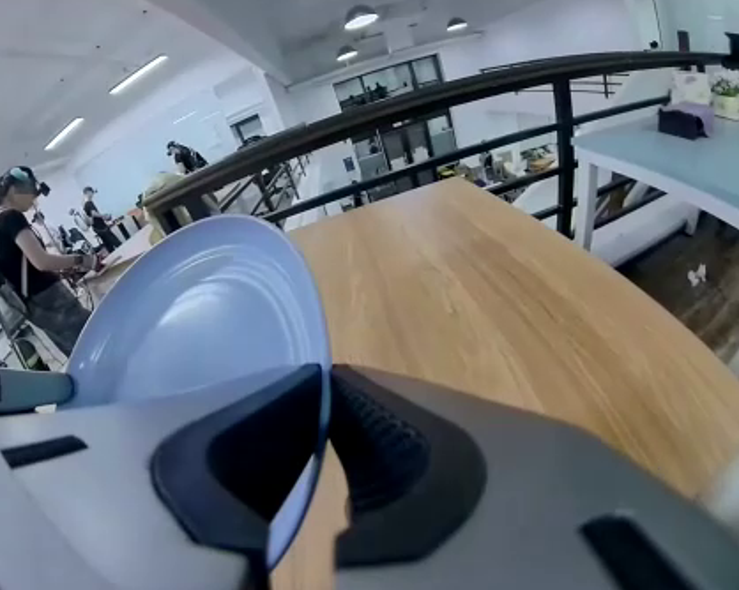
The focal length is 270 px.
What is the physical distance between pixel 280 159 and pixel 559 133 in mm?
1005

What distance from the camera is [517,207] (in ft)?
1.65

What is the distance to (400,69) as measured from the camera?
4.88 meters

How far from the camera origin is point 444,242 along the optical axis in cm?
48.6

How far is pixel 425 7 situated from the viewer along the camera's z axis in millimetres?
3624

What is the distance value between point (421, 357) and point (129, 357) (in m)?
0.29

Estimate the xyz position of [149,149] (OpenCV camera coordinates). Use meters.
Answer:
(-4.232, -2.650, 3.539)

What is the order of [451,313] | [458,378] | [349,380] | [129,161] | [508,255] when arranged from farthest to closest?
[129,161] → [508,255] → [451,313] → [458,378] → [349,380]

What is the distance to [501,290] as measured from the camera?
36.3 cm

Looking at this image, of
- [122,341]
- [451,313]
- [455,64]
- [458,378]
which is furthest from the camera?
[455,64]

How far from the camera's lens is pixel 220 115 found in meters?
3.66

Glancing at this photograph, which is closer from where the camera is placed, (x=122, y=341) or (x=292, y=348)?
(x=292, y=348)

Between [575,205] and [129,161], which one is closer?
[575,205]

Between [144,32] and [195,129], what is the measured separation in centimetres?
198.5

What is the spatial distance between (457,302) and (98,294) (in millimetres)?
1971

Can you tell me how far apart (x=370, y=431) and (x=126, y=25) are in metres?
5.37

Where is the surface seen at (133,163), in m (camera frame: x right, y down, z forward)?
(-4.641, -2.402, 3.563)

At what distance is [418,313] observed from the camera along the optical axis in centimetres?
37.7

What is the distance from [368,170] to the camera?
6.38 m

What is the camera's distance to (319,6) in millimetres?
2824

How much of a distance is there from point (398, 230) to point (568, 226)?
939 millimetres

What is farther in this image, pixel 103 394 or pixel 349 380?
pixel 103 394

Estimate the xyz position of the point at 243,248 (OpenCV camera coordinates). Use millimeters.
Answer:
(-84, -29, 163)
